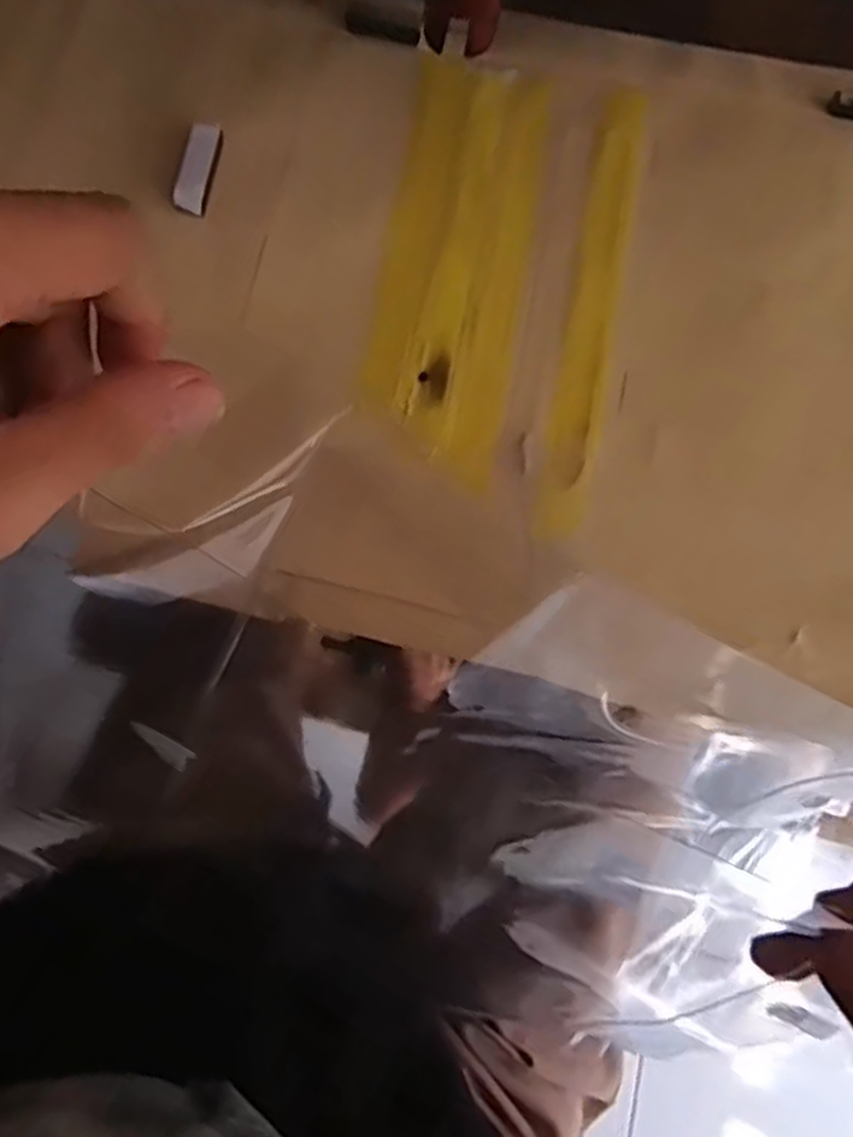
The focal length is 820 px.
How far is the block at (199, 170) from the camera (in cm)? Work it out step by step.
Edge pixels: (208, 123), (185, 214)
True size ≈ 4.0 cm
Apparent size = √((208 - 185)² + (214 - 123)²) = 94 px
Depth = focal length × true size / apparent size = 820 × 4.0 / 94 = 34.9 cm
